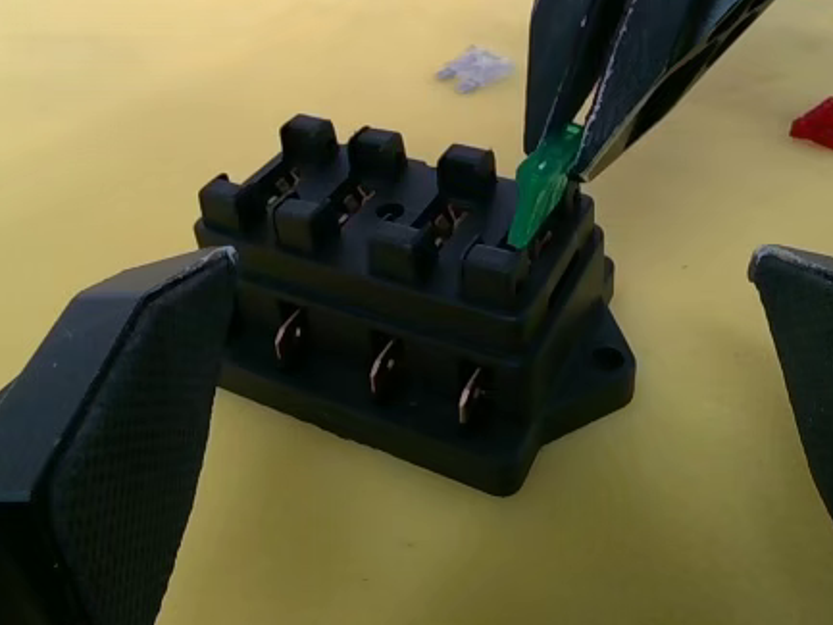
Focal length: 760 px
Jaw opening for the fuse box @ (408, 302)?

about 0.053 m

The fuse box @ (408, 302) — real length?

about 0.080 m

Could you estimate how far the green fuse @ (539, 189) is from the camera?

about 0.113 m

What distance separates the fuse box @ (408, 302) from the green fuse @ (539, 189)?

about 0.027 m

